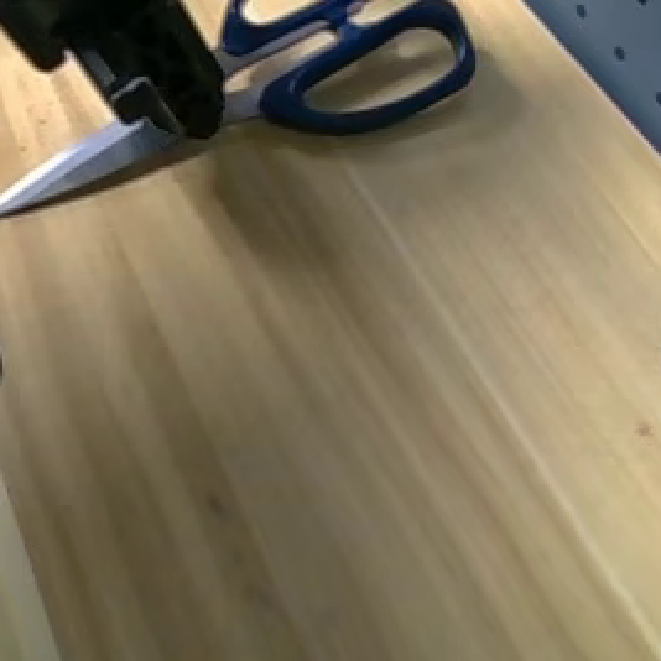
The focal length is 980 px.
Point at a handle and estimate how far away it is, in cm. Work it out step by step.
Location: (283, 102)
Endpoints: (261, 102), (471, 45)
Size in the image = √((471 − 261)² + (102 − 45)²) = 218 px
True size ≈ 7.7 cm
Distance from the camera = focal length × true size ÷ size in the image = 980 × 7.7 ÷ 218 = 34.6 cm
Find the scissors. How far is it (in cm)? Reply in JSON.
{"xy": [100, 159], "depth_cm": 32.6}
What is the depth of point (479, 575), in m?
0.249
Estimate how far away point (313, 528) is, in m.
0.256
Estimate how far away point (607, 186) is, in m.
0.322
